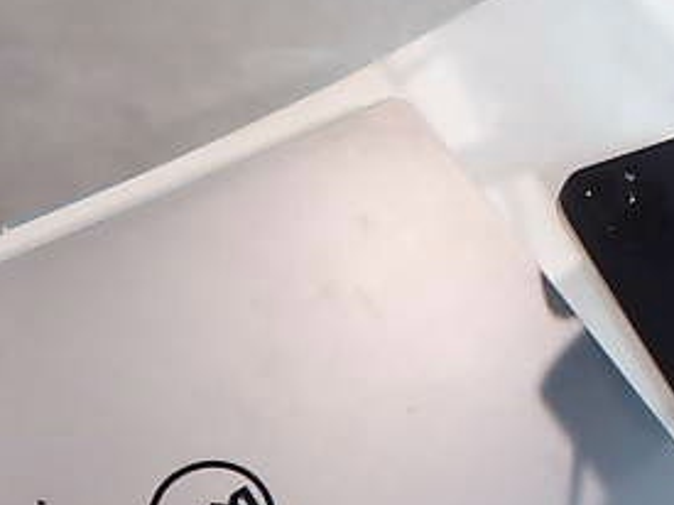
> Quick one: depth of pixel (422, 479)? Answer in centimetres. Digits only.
37.8
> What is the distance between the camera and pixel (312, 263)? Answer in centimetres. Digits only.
41.4
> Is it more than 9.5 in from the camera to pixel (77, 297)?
Yep
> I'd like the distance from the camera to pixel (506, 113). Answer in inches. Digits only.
19.5
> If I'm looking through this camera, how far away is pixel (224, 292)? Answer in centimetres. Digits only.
40.1
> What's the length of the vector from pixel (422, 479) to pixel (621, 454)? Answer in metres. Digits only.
0.078
